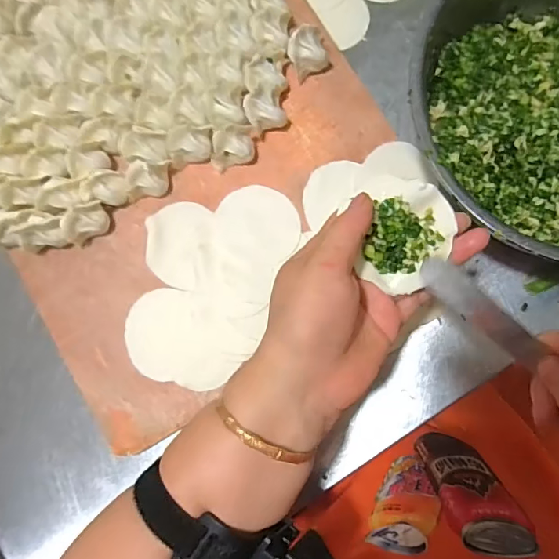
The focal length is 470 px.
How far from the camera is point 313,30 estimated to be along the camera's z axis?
0.45m

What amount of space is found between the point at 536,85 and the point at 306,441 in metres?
0.35

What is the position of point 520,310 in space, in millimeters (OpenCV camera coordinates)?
(214, 28, 386)

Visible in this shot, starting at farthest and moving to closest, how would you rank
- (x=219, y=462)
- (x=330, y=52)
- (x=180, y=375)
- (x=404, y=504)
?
(x=330, y=52)
(x=180, y=375)
(x=404, y=504)
(x=219, y=462)

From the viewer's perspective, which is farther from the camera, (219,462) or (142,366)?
(142,366)

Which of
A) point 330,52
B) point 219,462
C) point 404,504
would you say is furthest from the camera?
point 330,52

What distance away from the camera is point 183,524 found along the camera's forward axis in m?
0.26

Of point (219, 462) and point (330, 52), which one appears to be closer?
point (219, 462)

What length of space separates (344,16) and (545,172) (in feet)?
0.82

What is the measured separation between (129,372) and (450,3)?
1.357 feet

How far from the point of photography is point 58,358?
1.501 ft

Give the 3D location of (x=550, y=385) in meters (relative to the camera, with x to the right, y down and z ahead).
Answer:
(0.158, 0.061, 0.247)

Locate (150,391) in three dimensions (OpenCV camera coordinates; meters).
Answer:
(-0.106, 0.099, 0.429)

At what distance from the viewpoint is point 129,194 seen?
1.487 feet

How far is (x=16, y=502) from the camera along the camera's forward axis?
0.44 meters

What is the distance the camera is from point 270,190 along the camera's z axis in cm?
44.4

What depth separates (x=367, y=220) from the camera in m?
0.28

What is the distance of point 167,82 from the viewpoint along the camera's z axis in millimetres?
465

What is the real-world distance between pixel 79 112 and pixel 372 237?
32.0cm

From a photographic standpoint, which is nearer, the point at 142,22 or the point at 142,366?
the point at 142,366

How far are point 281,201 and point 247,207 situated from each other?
3.1 centimetres

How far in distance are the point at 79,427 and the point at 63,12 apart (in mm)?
372

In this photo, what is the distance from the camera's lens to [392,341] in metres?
0.29
